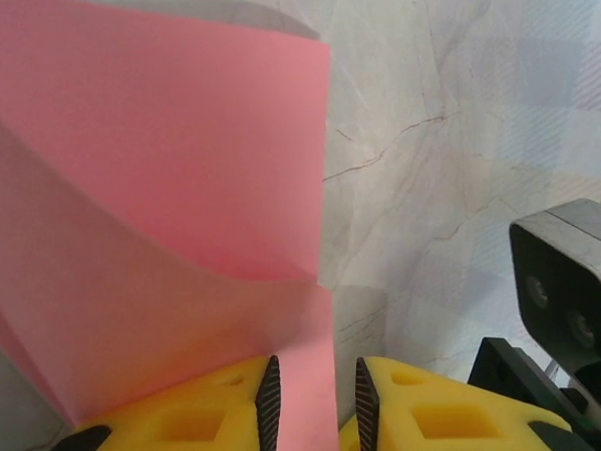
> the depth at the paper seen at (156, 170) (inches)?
2.7
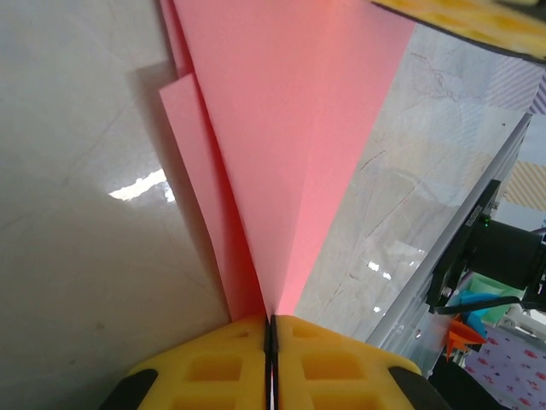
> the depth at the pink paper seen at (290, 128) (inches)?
3.1
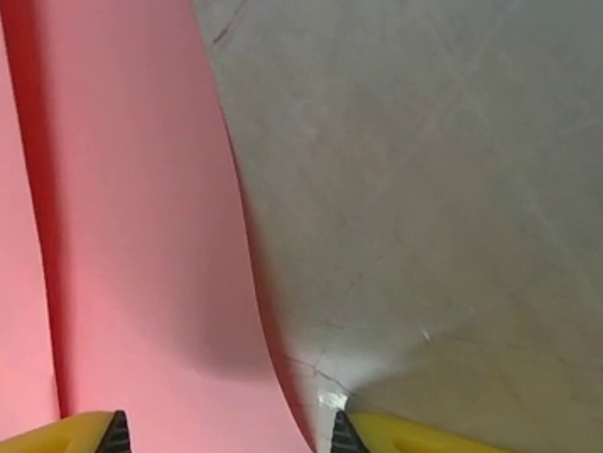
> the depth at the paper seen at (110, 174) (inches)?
3.7
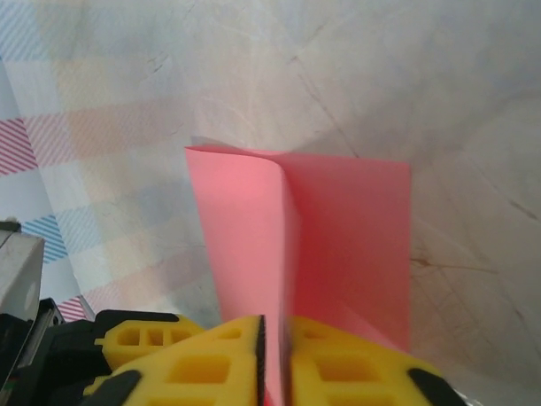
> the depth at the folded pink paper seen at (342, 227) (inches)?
3.7
